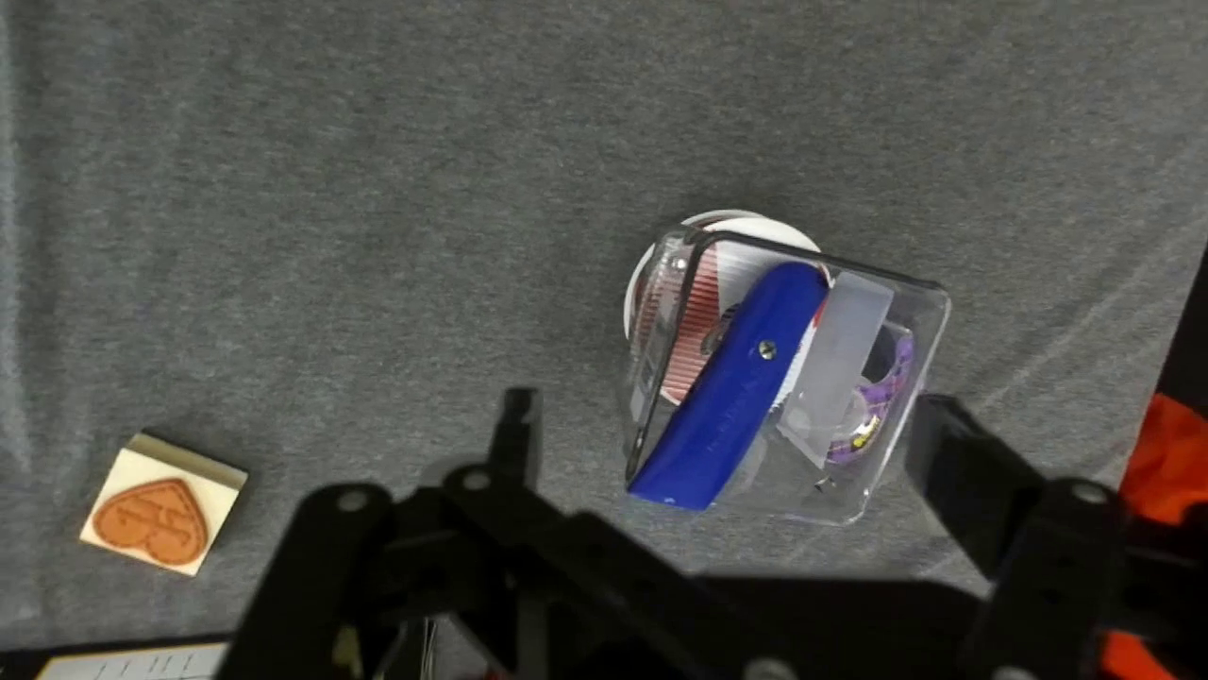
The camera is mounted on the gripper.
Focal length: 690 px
Give me the width of the blue utility knife at (730, 388), please. Answer in mm. No need to be exact. Reply in plain English.
About 31 mm across.
Which is nearer in depth, the blue utility knife at (730, 388) or the heart stamp at (161, 515)? Reply in plain English.
the blue utility knife
How much does the blue utility knife at (730, 388) measure along its longest side (mm)? No need to be exact. Reply in plain English.
I'd say 108 mm.
